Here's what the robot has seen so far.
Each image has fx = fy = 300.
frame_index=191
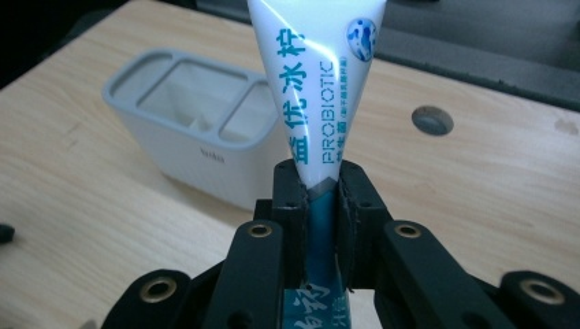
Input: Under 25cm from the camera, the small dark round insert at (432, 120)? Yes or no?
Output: no
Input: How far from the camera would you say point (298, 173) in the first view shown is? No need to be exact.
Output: Roughly 9cm.
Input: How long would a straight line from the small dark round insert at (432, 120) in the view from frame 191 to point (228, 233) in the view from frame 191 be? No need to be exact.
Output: About 28cm.
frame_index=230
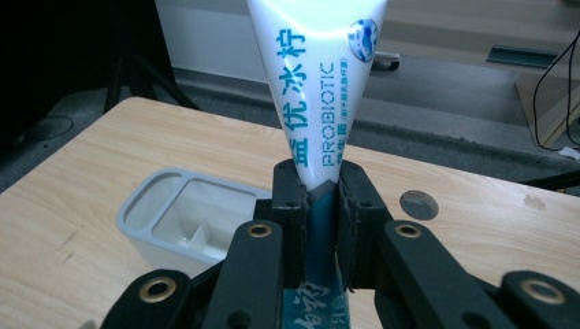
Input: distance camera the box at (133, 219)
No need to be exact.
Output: Depth: 27cm.
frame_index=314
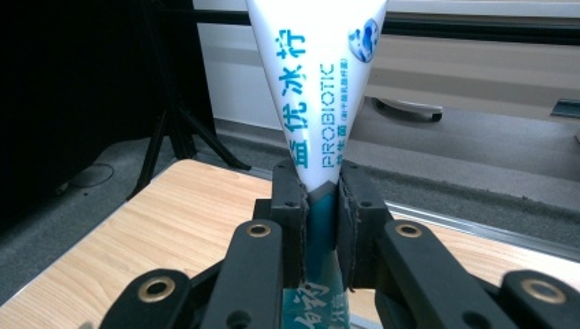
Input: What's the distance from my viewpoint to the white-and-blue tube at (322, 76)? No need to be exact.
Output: Roughly 8cm.
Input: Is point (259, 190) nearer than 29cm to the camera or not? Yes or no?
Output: no
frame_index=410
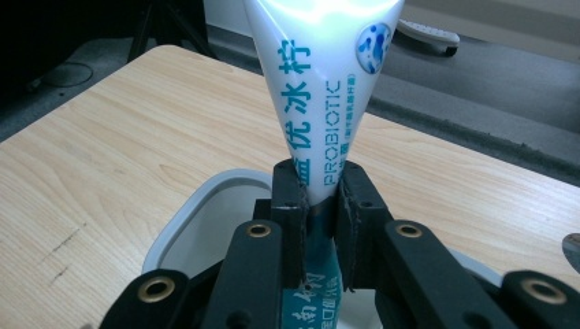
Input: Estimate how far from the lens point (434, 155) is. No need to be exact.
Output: Close to 32cm.
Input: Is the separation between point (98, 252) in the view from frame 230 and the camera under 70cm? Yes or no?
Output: yes
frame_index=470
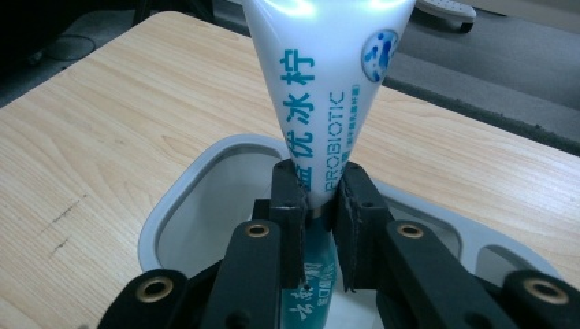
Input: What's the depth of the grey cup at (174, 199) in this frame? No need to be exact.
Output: Maybe 12cm.
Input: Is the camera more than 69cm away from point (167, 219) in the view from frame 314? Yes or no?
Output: no
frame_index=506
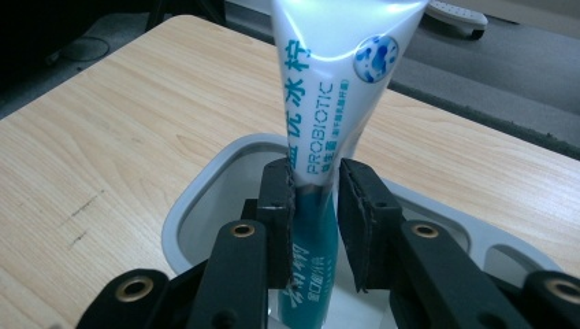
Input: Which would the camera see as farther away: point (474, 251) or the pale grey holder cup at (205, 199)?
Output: the pale grey holder cup at (205, 199)
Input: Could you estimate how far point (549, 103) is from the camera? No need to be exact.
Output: Roughly 124cm from the viewpoint.
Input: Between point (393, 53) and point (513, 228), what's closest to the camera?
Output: Point (393, 53) sits closer.
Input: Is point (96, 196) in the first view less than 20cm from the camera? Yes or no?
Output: no
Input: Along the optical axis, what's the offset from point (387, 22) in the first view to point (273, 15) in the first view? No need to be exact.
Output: Close to -141cm.
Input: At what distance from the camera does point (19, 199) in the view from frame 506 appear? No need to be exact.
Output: I'd estimate 24cm.
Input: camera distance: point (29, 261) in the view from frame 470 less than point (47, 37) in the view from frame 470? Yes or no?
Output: yes
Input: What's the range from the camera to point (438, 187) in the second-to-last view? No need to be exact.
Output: 26cm.
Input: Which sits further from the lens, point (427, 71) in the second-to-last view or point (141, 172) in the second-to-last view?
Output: The farther one is point (427, 71) in the second-to-last view.
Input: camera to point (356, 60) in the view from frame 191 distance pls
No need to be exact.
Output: Point (356, 60) in the view from frame 191 sits about 8cm away.
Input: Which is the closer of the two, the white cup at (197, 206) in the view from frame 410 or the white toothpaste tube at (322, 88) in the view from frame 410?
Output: Going with the white toothpaste tube.
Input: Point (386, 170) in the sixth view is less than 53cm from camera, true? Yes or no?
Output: yes
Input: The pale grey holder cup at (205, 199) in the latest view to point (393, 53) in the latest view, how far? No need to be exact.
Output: Estimated: 10cm.
